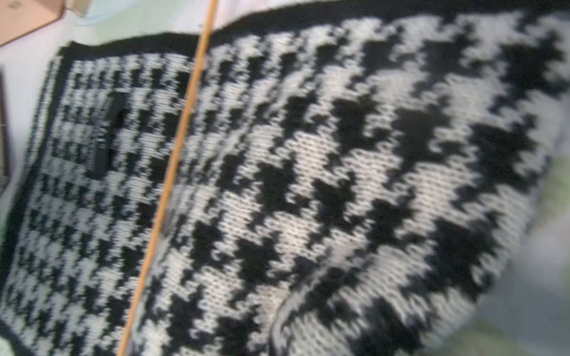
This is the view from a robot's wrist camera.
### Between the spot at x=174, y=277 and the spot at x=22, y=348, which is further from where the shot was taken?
spot at x=22, y=348

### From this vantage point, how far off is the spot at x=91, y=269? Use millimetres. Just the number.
178

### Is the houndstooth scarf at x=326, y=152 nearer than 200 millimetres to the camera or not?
Yes

